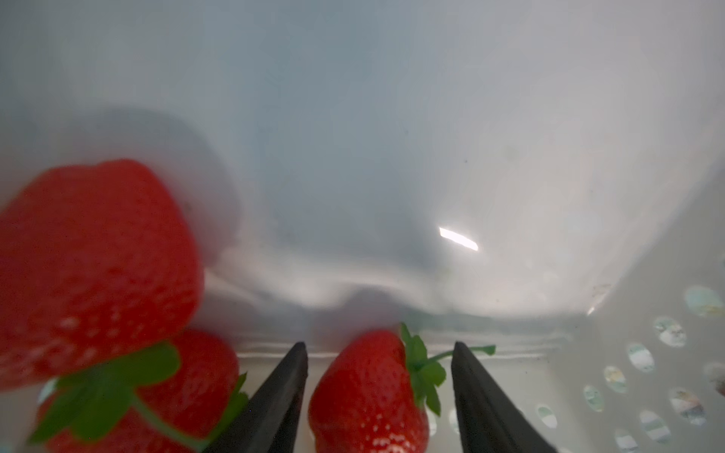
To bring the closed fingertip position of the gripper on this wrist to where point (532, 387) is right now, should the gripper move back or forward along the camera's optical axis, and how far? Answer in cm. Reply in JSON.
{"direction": "forward", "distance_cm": 2.9}

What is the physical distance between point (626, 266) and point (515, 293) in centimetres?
4.7

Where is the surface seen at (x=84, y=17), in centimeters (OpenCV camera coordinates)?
(-5.6, -3.5, 4.9)

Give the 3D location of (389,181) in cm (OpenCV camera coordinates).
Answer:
(0.5, -0.9, 7.5)

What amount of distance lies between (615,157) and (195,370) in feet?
0.464

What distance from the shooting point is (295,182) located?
7.2 cm

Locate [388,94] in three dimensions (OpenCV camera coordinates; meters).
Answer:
(0.003, -0.027, 0.062)

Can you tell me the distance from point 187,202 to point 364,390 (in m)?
0.076

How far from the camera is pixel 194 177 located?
0.067 meters

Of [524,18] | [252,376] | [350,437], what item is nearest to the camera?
[524,18]

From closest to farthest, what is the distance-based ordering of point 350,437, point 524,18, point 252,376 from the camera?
point 524,18, point 350,437, point 252,376

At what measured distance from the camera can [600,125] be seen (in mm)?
72

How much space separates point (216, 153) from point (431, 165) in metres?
0.058

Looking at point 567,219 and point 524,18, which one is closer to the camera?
point 524,18

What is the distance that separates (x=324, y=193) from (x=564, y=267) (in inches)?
3.88

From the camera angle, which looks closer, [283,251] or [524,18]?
[524,18]

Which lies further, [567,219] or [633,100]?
[567,219]

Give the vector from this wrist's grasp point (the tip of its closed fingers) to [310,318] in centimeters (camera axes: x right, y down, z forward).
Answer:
(-2.5, -1.2, 0.3)

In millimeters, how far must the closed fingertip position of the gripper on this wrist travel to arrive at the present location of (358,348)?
7

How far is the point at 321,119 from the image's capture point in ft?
0.209

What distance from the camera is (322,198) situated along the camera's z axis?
75 mm

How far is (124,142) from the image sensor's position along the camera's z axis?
0.199ft

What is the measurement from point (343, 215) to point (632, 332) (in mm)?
124

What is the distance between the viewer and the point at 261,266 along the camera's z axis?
0.276ft

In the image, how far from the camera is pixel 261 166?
0.224ft

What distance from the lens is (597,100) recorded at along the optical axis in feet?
0.223

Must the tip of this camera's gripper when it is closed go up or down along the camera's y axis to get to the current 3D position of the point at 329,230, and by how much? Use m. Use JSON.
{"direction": "up", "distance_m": 0.045}
